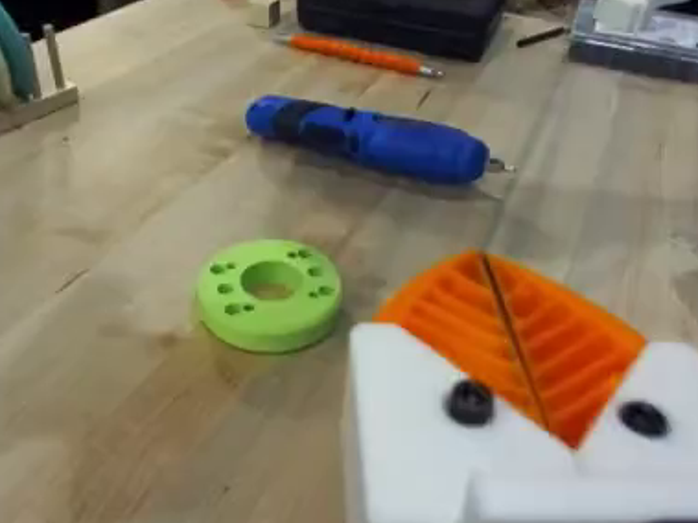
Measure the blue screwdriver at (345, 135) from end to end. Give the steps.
Real size ≈ 23.3 cm
Edges: (247, 116), (513, 169)
Apparent size = √((513 − 247)² + (169 − 116)²) = 271 px
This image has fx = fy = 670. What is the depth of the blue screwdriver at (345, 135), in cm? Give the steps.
Depth = focal length × real size ÷ apparent size = 670 × 23.3 ÷ 271 = 57.6 cm
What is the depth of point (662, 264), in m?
0.484
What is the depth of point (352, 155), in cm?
55.4
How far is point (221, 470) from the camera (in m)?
0.324
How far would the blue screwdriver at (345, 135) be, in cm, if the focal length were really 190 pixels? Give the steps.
Depth = focal length × real size ÷ apparent size = 190 × 23.3 ÷ 271 = 16.3 cm
